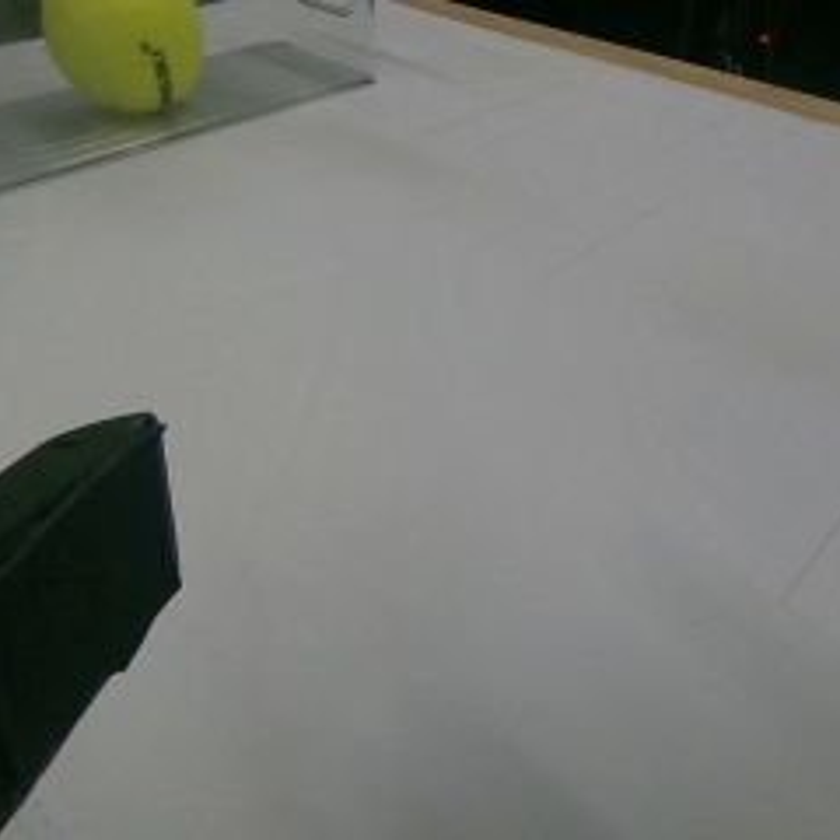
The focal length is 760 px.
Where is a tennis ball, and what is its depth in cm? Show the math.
Position in the image: (127, 43)
Opposite edges: (54, 56), (201, 56)
Apparent size = 201 - 54 = 147 px
Real size ≈ 5.8 cm
Distance from the camera = focal length · real size / apparent size = 760 · 5.8 / 147 = 30.0 cm
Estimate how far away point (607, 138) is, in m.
0.352
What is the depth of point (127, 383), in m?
0.209
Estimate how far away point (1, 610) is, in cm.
6.1
